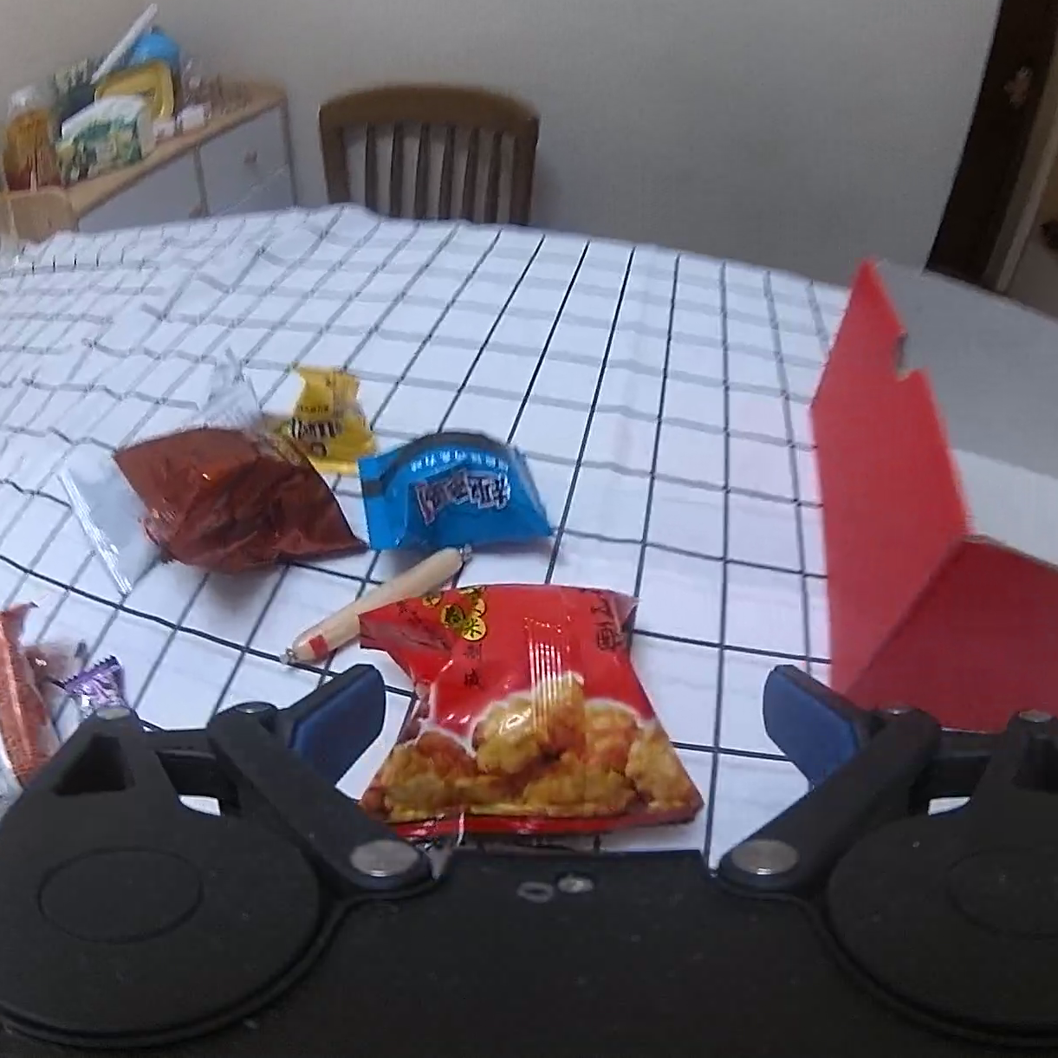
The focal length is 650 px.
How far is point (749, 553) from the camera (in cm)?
29.1
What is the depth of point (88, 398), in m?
0.334
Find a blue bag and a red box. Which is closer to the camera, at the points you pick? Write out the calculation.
Blue bag: at (449, 489), depth ≈ 25.9 cm
Red box: at (1046, 531), depth ≈ 31.8 cm
Compare the depths: 25.9 < 31.8
Closer: blue bag
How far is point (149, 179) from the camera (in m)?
0.662
